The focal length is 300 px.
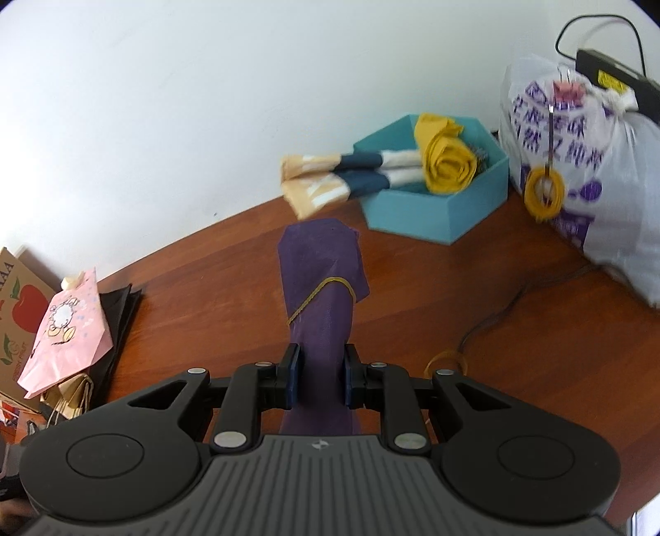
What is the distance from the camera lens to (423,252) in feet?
1.25

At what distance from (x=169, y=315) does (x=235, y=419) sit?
0.60 meters

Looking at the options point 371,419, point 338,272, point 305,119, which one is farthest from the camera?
point 305,119

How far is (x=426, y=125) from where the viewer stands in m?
0.38

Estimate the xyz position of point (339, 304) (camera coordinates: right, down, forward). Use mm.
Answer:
(8, 10, 122)

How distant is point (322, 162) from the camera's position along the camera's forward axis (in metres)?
0.36

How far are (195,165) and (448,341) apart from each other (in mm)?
579

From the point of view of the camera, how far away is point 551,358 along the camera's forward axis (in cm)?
22.9

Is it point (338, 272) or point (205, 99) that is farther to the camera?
point (205, 99)

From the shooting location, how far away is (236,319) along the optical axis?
0.51 meters

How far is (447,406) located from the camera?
7.0 cm

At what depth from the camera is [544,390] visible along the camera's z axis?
21.9 cm

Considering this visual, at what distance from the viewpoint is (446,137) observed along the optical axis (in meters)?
0.33

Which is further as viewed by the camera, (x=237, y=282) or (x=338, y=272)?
(x=237, y=282)

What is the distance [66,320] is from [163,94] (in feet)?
1.87

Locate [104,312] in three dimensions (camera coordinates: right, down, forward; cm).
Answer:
(-55.4, 8.9, 64.7)

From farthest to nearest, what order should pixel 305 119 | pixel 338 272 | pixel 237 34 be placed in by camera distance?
pixel 305 119, pixel 237 34, pixel 338 272

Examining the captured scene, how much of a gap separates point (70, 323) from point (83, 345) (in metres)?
0.10

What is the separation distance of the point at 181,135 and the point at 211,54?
7.21 inches

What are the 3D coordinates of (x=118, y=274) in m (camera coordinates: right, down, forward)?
(-0.601, -0.011, 0.775)

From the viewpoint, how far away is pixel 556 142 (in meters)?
0.21

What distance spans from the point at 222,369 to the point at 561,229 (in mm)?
521

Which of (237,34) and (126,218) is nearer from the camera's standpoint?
(237,34)
